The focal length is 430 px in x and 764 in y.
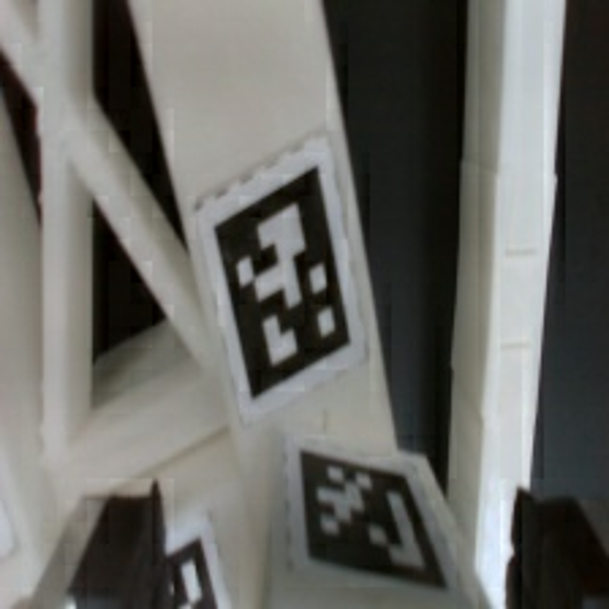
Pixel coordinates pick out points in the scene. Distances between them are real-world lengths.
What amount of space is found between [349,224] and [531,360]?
0.11 meters

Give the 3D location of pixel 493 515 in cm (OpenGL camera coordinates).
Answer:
(7.2, -4.7, -16.9)

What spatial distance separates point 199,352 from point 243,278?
1.7cm

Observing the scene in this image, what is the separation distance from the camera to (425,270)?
0.602 ft

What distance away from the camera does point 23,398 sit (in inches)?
3.31

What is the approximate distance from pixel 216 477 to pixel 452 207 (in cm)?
12.8

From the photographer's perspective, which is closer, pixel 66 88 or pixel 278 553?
pixel 278 553

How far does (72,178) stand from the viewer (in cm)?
8.7

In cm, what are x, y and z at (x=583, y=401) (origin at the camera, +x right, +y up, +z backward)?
(12.6, -2.6, -19.7)

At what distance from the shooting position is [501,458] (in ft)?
0.55

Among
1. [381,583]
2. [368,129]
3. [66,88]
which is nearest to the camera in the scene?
[381,583]

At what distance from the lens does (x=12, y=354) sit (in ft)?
0.27

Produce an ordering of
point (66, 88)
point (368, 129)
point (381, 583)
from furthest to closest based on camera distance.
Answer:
point (368, 129) → point (66, 88) → point (381, 583)

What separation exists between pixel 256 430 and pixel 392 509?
27mm

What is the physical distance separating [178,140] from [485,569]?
0.15m

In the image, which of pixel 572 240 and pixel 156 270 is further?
pixel 572 240

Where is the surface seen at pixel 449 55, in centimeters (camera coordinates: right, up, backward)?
(5.6, 5.4, -17.1)

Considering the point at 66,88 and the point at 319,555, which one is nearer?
the point at 319,555

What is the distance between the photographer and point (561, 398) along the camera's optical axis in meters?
0.20

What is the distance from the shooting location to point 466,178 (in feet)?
0.57

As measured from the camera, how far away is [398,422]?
19.4cm

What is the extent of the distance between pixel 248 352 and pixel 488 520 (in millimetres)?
128

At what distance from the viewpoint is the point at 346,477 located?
0.08 m
